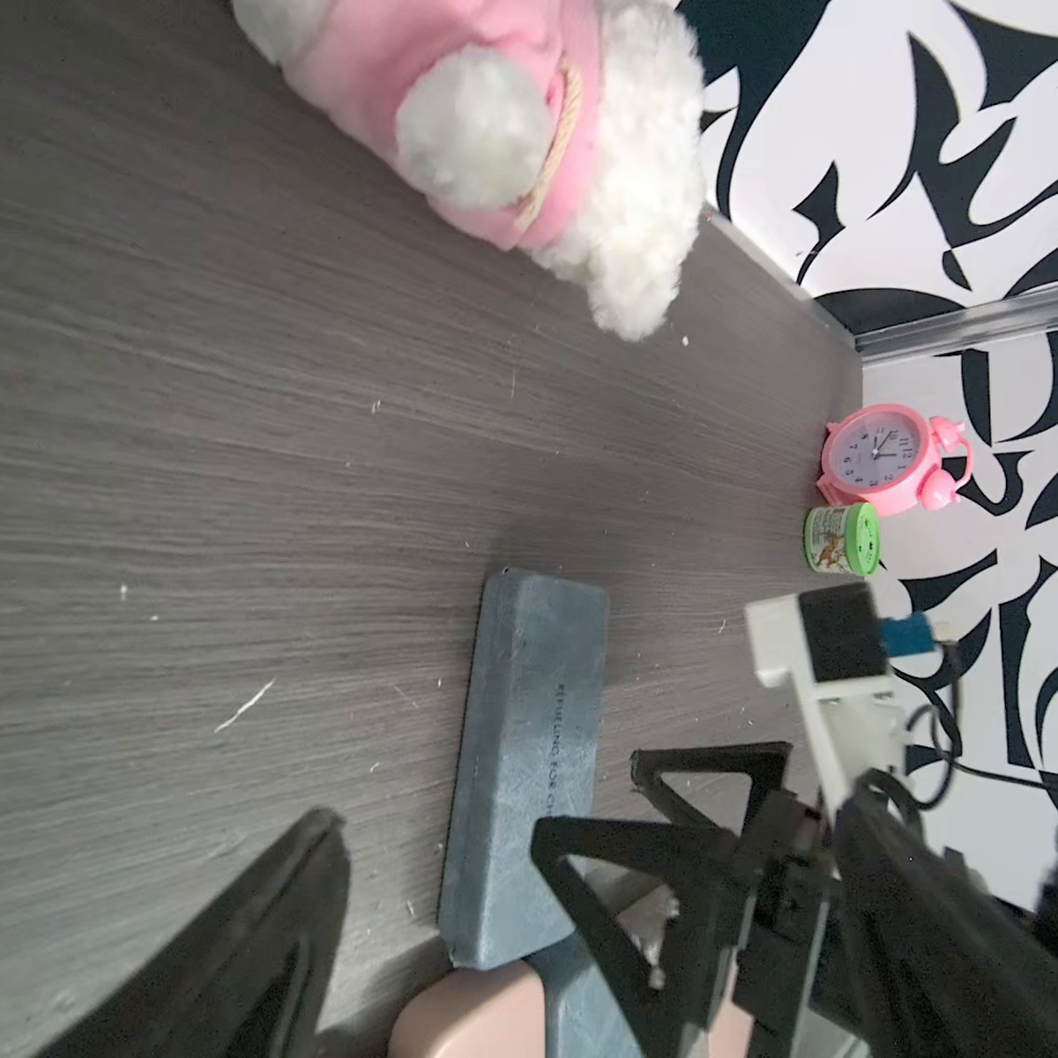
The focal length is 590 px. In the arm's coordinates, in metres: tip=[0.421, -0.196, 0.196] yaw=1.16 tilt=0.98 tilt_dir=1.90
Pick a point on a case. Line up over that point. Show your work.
Case: pixel (525, 760)
Going straight down, the gripper lands at: (219, 702)
Gap right in the picture: about 0.121 m
Gap up in the picture: about -0.037 m
Picture right, in the arm's axes = (cos(yaw), sin(yaw)) = (cos(1.16), sin(1.16)) = (0.399, 0.917)
Picture up, in the arm's axes = (-sin(yaw), cos(yaw)) = (-0.917, 0.399)
Move = gap right * picture right + gap up * picture up = 0.121 * (0.399, 0.917) + (-0.037) * (-0.917, 0.399) = (0.082, 0.096) m
Target = tip + move = (0.421, -0.196) + (0.082, 0.096) = (0.503, -0.100) m
Distance to move = sqrt(0.082^2 + 0.096^2) = 0.126 m
Already lined up (within 0.02 m)? 0.126 >= 0.02, so no
